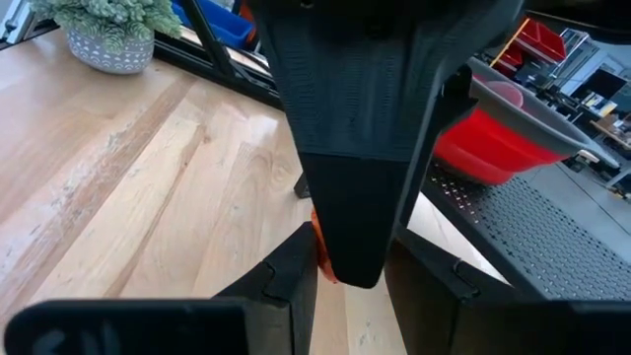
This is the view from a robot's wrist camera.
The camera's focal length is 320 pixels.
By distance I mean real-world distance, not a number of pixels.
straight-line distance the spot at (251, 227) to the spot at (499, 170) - 24.1 centimeters.
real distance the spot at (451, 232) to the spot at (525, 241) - 23.3 centimeters.
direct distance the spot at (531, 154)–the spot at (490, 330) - 25.8 centimeters.
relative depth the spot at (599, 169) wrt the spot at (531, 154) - 502.5 centimeters.
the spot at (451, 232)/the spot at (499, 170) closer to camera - The spot at (499, 170).
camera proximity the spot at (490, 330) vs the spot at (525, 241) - The spot at (490, 330).
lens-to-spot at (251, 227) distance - 32.9 centimeters.
